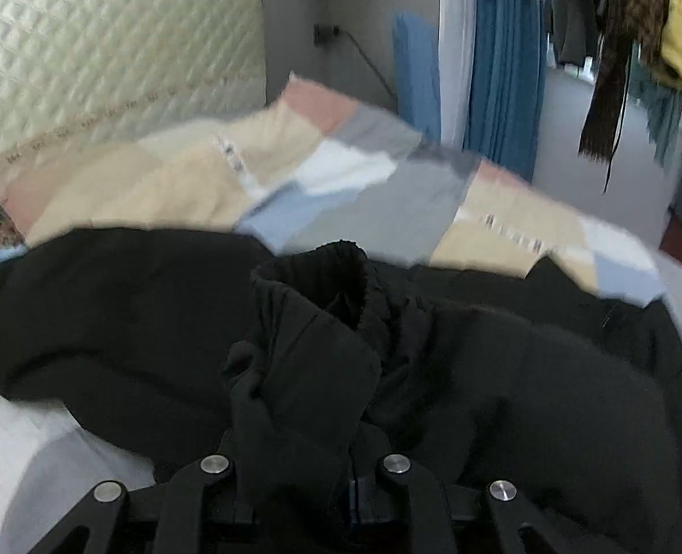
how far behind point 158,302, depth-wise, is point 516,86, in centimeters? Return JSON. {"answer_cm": 128.9}
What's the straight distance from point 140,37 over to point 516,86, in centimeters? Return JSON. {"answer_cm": 173.3}
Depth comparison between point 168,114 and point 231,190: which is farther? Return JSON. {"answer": "point 168,114"}
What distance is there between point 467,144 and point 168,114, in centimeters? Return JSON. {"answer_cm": 162.7}
